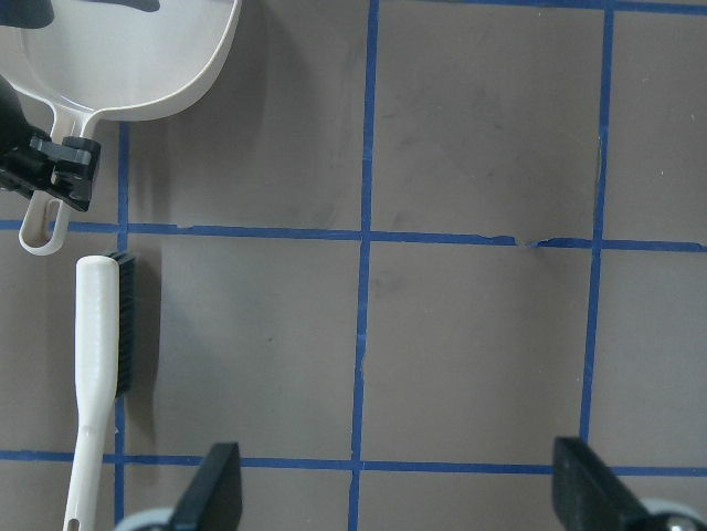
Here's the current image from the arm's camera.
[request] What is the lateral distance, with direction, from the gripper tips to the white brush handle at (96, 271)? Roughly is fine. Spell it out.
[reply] left two hundred forty-seven millimetres
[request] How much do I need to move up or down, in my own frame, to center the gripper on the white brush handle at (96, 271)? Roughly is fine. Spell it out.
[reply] up twenty-five millimetres
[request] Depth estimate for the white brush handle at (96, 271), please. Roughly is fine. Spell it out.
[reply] four hundred sixty millimetres
